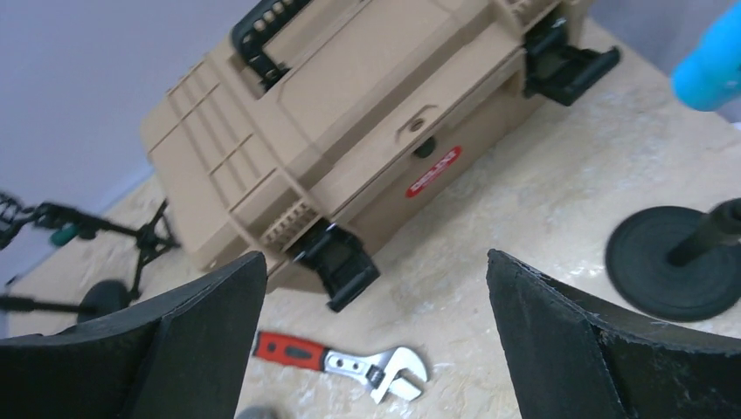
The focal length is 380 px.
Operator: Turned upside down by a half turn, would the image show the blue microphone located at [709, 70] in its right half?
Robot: no
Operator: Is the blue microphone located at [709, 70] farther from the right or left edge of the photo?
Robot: left
